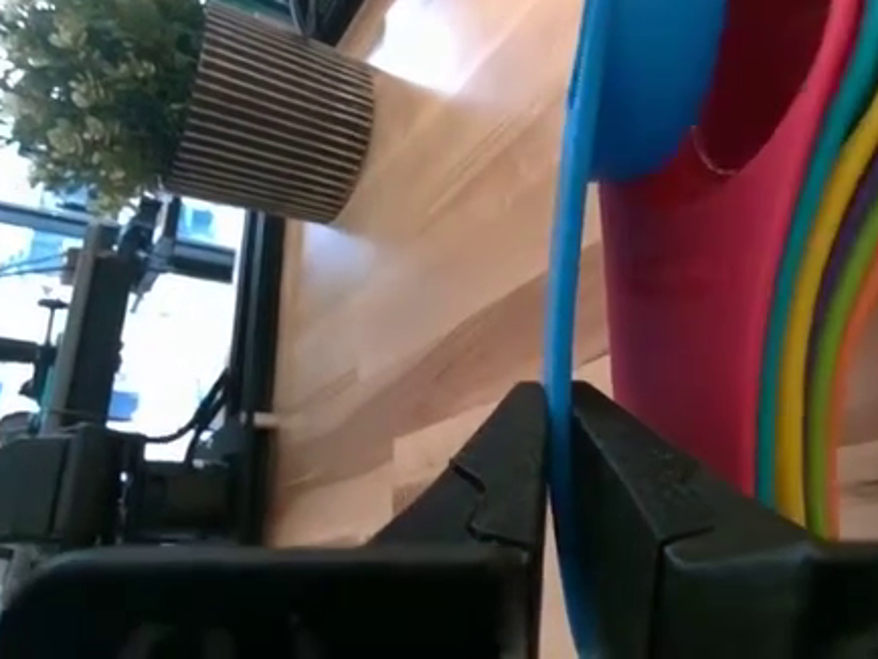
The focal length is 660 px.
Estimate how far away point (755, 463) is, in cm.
10.0
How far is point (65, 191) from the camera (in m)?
0.406
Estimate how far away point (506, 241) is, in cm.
29.5
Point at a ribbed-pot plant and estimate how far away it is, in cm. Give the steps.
Pixel: (152, 91)
Endpoints: (122, 207), (206, 1)
Span in pixels = sqrt((206 - 122)^2 + (207 - 1)^2) = 222 px
Actual span: about 14.0 cm
Distance from the camera = focal length * actual span / span in pixels = 660 * 14.0 / 222 = 41.6 cm
